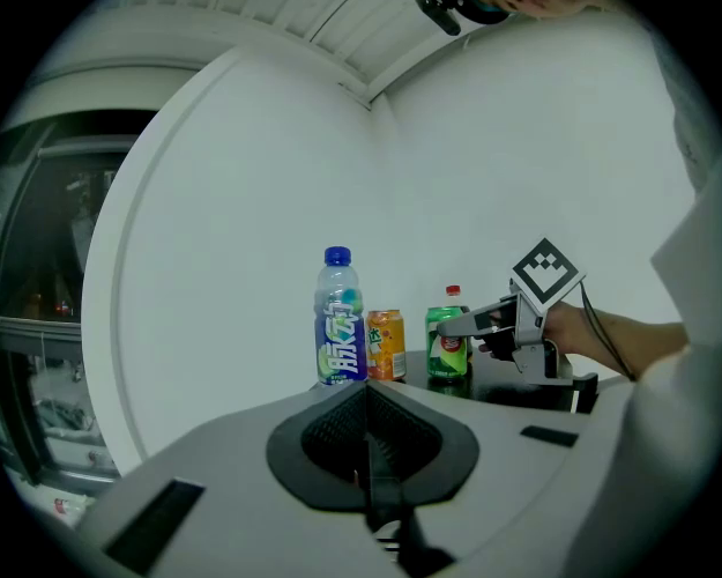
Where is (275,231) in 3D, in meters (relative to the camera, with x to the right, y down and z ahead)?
(-0.250, -0.168, 0.466)

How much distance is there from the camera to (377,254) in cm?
73.7

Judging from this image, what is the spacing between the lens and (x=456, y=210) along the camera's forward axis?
2.103 ft

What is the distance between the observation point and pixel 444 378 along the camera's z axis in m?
0.240

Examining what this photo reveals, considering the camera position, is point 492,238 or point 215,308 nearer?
point 215,308

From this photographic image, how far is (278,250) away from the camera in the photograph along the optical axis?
0.468 metres

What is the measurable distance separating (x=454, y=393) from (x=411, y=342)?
54.3cm

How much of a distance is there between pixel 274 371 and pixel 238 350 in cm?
10.9

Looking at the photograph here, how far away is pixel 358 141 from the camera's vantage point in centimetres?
79.5

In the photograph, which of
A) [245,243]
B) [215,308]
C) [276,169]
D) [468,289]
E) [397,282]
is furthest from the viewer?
[397,282]

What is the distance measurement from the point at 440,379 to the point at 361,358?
137 mm

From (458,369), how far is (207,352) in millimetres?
514

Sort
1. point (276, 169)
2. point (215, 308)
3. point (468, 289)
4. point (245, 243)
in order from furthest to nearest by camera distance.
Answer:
point (468, 289) → point (276, 169) → point (245, 243) → point (215, 308)

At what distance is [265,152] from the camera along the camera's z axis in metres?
0.459

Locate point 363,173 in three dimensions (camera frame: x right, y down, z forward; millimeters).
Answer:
(13, -567, 768)

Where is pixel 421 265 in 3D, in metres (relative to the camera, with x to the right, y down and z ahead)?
(0.258, -0.102, 0.725)

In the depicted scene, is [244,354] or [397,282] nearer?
[244,354]

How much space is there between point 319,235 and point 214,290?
0.357 meters

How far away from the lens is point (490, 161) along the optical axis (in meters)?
0.527

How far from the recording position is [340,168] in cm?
67.3

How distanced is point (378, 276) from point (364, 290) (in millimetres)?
103

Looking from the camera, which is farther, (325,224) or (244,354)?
(325,224)

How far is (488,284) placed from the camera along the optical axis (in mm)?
563
